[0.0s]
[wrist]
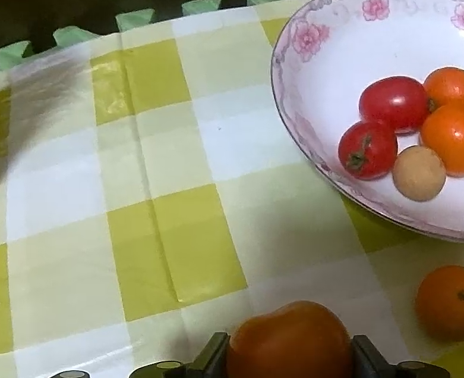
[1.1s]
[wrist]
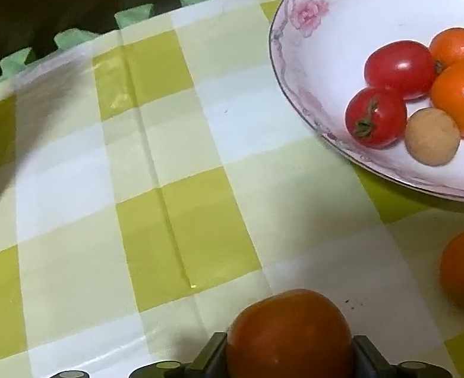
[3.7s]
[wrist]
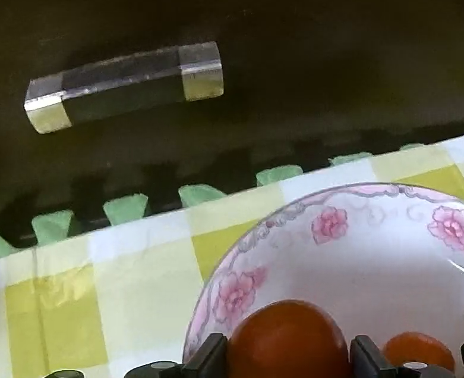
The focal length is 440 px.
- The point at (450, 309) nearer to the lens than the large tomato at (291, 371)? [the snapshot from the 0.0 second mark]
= No.
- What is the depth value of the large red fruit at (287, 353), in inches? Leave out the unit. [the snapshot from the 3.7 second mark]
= 4.9
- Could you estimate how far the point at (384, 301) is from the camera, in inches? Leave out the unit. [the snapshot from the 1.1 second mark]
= 6.6
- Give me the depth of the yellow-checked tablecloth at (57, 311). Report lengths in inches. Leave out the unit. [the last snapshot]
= 8.5
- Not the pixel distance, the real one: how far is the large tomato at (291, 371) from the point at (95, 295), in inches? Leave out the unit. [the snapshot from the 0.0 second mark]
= 4.1
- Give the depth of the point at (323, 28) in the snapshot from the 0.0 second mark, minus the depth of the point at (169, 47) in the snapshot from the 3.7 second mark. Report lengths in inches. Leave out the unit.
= 1.9
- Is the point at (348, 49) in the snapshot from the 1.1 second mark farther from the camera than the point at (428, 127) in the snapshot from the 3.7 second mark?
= No.
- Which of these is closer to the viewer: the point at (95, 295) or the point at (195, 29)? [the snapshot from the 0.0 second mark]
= point at (95, 295)
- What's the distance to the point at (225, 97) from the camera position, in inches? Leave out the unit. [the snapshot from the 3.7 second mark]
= 8.8
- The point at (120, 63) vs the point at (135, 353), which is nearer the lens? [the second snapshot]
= point at (135, 353)
